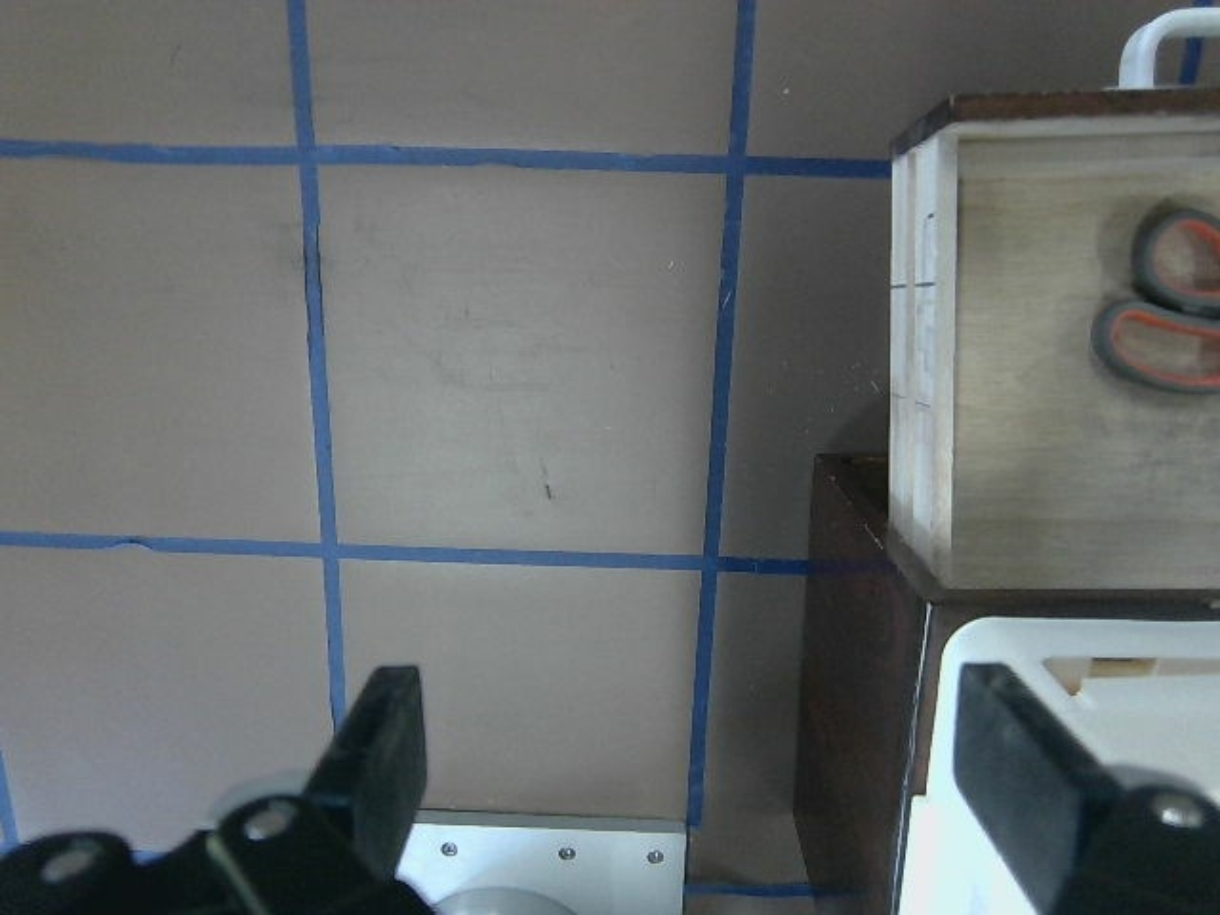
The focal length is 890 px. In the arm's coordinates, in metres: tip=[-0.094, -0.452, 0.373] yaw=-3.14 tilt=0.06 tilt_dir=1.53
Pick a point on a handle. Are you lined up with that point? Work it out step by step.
Handle: at (1137, 75)
Spot straight below the gripper: (660, 353)
Offset right in the image ≈ 0.185 m
Offset up in the image ≈ 0.128 m
Image right, in the arm's axes = (cos(yaw), sin(yaw)) = (cos(-3.14), sin(-3.14)) = (-1.000, -0.002)
Image up, in the arm's axes = (-sin(yaw), cos(yaw)) = (0.002, -1.000)
Move = offset right × image right + offset up × image up = 0.185 × (-1.000, -0.002) + 0.128 × (0.002, -1.000) = (-0.185, -0.128) m
New position = tip + move = (-0.094, -0.452) + (-0.185, -0.128) = (-0.279, -0.580) m
Length of the move = √((-0.185)² + (-0.128)²) = 0.225 m
Lined up (within 0.02 m)? 0.225 ≥ 0.02, so no
